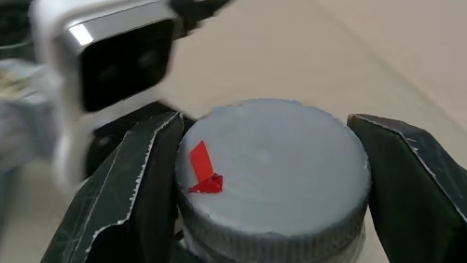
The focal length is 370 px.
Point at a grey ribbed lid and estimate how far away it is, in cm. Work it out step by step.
Location: (291, 205)
Endpoints: (177, 181), (369, 181)
Span in the image = 369 - 177 = 192 px
Actual span ≈ 4.2 cm
Distance from the camera = focal length × actual span / span in the image = 370 × 4.2 / 192 = 8.1 cm
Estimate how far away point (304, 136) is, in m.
0.091
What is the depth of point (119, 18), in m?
0.127
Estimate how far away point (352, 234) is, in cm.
7.7
